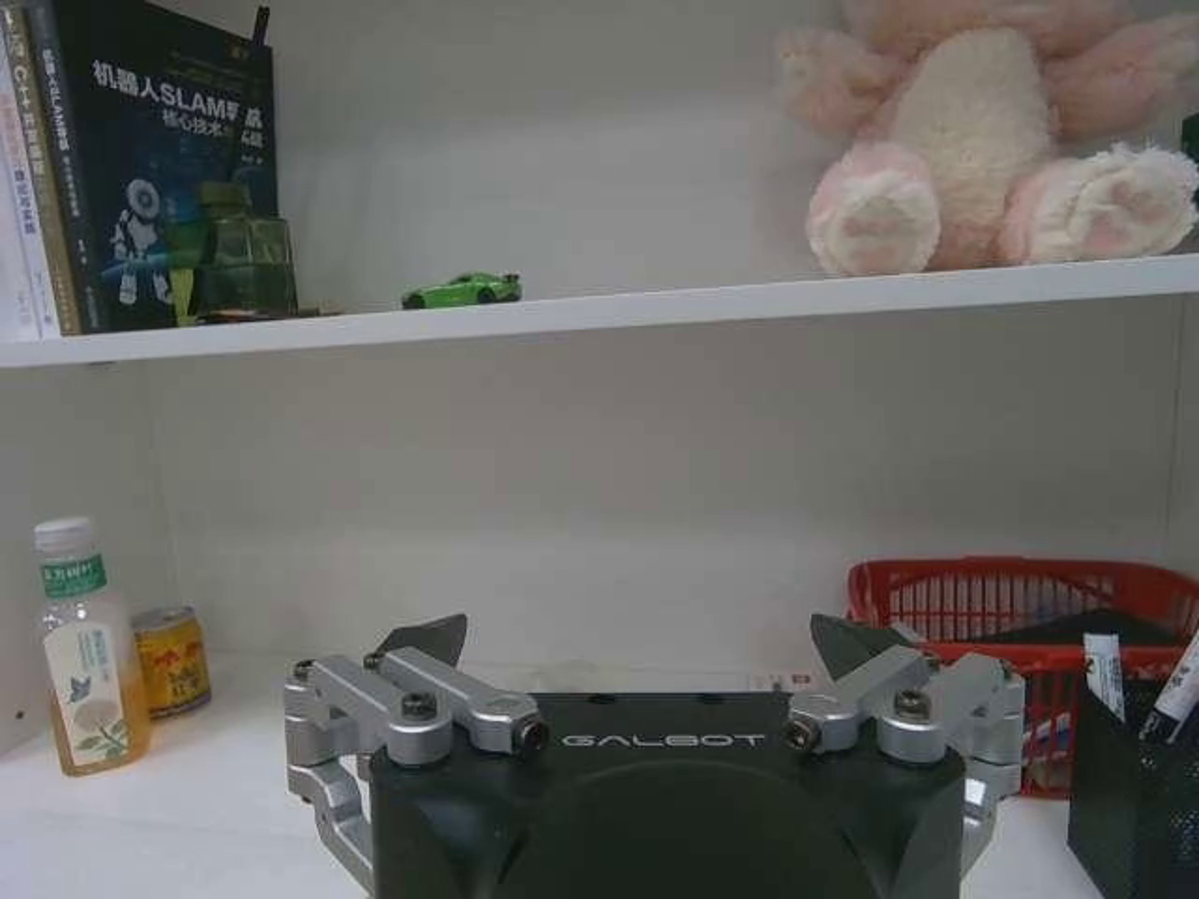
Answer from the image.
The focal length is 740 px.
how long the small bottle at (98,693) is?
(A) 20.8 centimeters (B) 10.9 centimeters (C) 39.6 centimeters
(A) 20.8 centimeters
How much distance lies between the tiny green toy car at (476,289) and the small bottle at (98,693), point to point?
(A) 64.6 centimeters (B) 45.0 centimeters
(B) 45.0 centimeters
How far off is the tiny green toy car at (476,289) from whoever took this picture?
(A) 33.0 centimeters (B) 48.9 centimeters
(B) 48.9 centimeters
